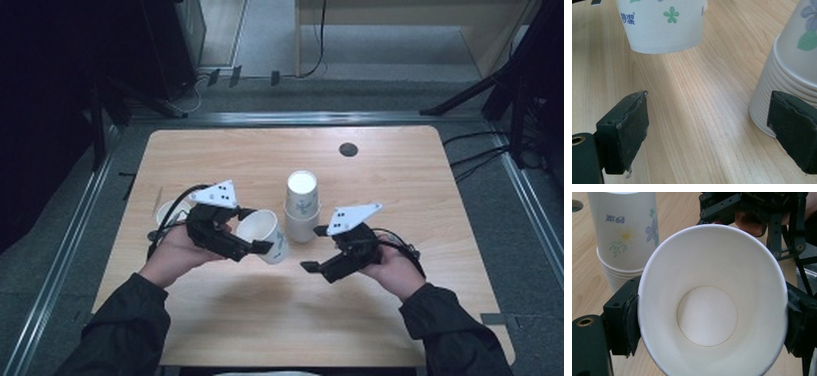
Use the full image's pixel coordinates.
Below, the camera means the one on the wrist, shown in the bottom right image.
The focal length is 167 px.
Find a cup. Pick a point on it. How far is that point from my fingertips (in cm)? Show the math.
Where the fingertips would meet: pixel (701, 295), depth ≈ 11.4 cm
Cup: pixel (709, 307), depth ≈ 12.9 cm
Ahead = object depth − fingertip depth = 12.9 − 11.4 = 1.5 cm
Right of the fingertips ≈ 0.7 cm
Down from the fingertips ≈ 1.1 cm
Total distance = √(ahead² + right² + down²) = √(1.5² + 0.7² + 1.1²) = 2.0 cm
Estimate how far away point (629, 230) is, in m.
0.143
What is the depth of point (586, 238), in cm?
31.8
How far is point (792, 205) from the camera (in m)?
0.172
